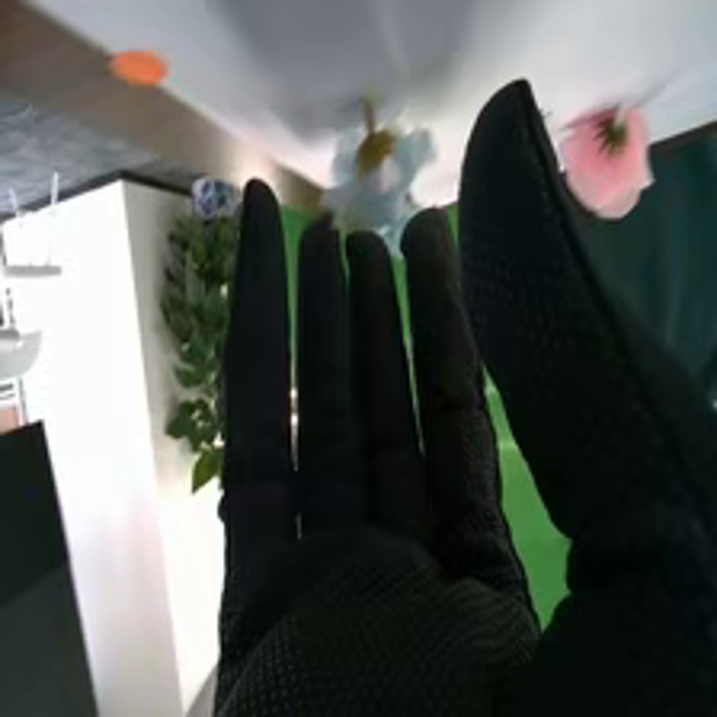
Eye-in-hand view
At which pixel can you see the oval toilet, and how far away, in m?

I can't spot any oval toilet.

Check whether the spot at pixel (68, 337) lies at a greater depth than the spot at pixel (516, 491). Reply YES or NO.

YES

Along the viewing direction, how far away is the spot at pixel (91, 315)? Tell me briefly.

2.2 m, roughly.

